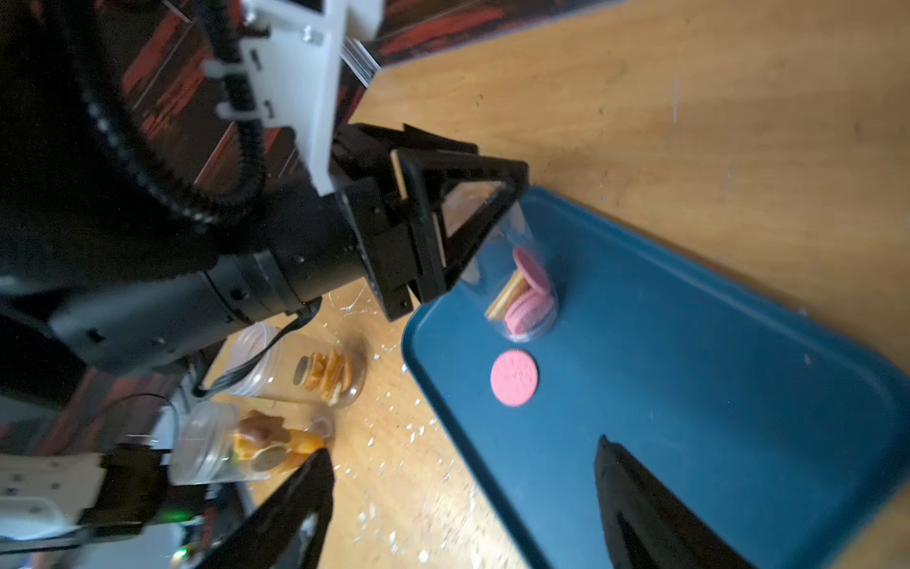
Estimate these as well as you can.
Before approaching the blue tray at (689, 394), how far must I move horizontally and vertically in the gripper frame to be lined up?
The in-plane displacement from the gripper axis to the blue tray at (689, 394) amounts to 14.6 cm to the right and 6.5 cm down.

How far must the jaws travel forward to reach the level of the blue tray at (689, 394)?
The along-axis distance from the fingertips to the blue tray at (689, 394) works out to 9.2 cm.

